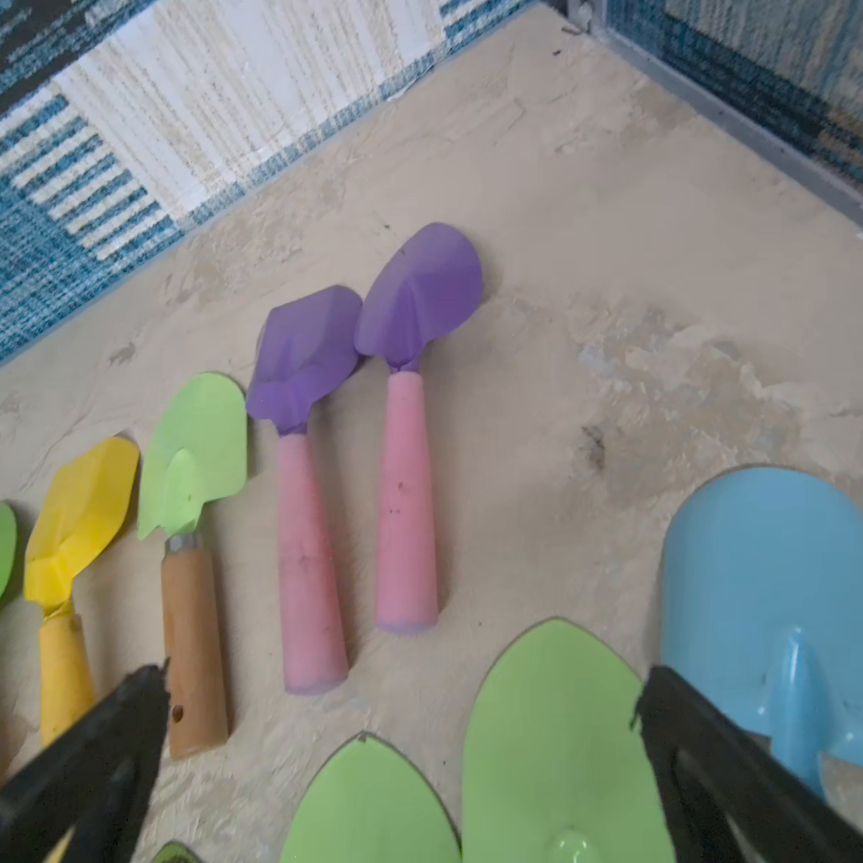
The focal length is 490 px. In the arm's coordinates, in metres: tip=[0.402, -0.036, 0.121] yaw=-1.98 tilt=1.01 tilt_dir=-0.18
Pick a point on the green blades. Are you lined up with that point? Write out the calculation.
Green blades: pixel (552, 731)
Where the gripper would land, going straight down: (501, 711)
Offset right in the image ≈ 0.018 m
Offset up in the image ≈ -0.005 m
Image right, in the arm's axes = (cos(yaw), sin(yaw)) = (cos(-1.98), sin(-1.98)) = (-0.398, -0.917)
Image up, in the arm's axes = (-sin(yaw), cos(yaw)) = (0.917, -0.398)
Move = offset right * image right + offset up * image up = 0.018 * (-0.398, -0.917) + (-0.005) * (0.917, -0.398) = (-0.012, -0.015) m
Goal = tip + move = (0.402, -0.036) + (-0.012, -0.015) = (0.390, -0.051) m
Length of the move = sqrt((-0.012)^2 + (-0.015)^2) = 0.019 m
Lined up (within 0.02 m)? 0.019 < 0.02, so yes
